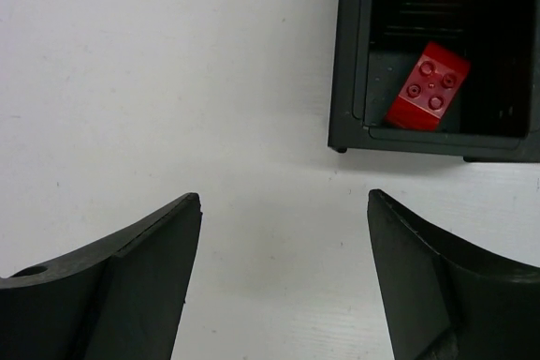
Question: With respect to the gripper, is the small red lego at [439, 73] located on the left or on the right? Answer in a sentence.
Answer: To center on the small red lego at [439, 73], the arm must translate right.

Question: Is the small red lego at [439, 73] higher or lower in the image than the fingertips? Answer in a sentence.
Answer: The small red lego at [439, 73] is higher in the image.

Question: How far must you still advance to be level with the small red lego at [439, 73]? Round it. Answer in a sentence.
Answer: Measured along the approach axis, the fingertips are short of the small red lego at [439, 73] by 4 in.

